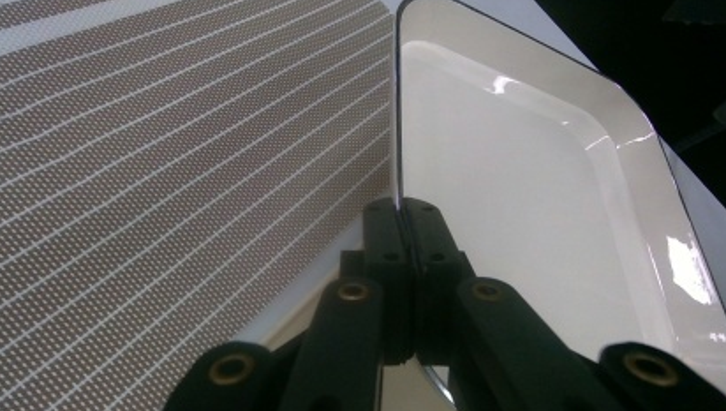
1. How far does the point at (69, 378) lie from the point of view of this shot?
(1) 0.030 metres
(2) 0.132 metres
(3) 0.279 metres
(4) 0.062 metres
2
2. The point at (340, 328) and the point at (69, 378): distance?
(1) 0.127 metres
(2) 0.020 metres
(3) 0.069 metres
(4) 0.037 metres
1
3. Give me the depth of the point at (37, 163).
(1) 0.335 metres
(2) 0.151 metres
(3) 0.225 metres
2
4. Note to self: check how much farther the point at (117, 320) is from the camera than the point at (340, 328).
(1) 0.081 metres
(2) 0.039 metres
1
5. Tell me the distance from the camera to the point at (244, 355).
(1) 0.059 metres
(2) 0.006 metres
(3) 0.028 metres
(4) 0.013 metres
1
6. Depth to the point at (133, 126), please.
(1) 0.172 metres
(2) 0.101 metres
1
